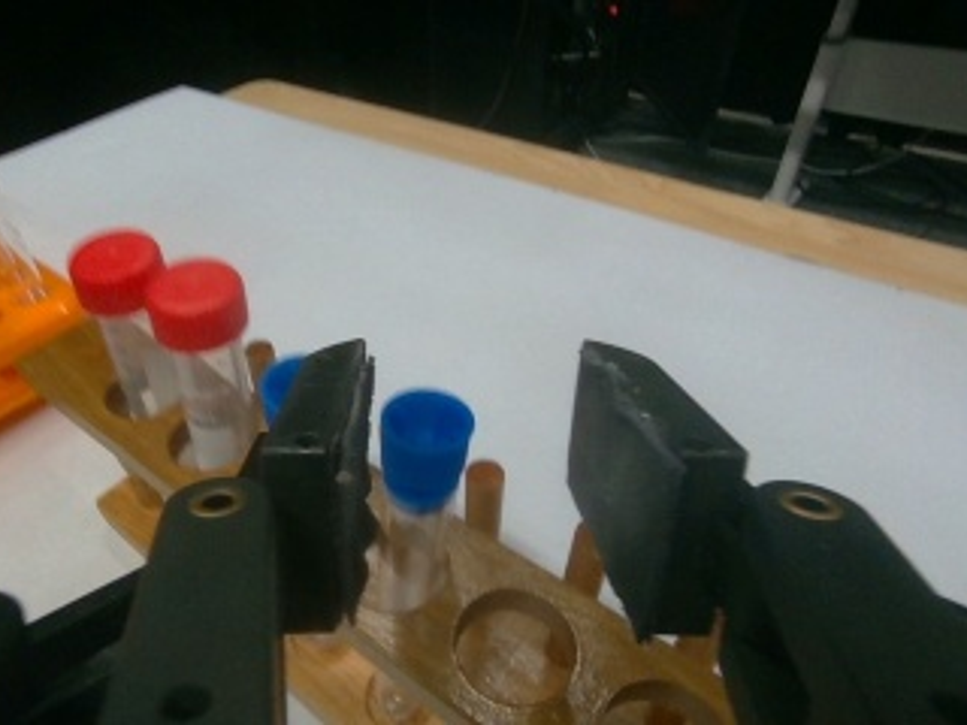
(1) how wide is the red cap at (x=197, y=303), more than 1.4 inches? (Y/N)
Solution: N.
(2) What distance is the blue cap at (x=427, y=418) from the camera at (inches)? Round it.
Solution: 4 inches.
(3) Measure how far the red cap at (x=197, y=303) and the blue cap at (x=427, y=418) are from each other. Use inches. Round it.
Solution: 2 inches.
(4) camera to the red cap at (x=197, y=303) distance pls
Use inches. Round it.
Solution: 5 inches.
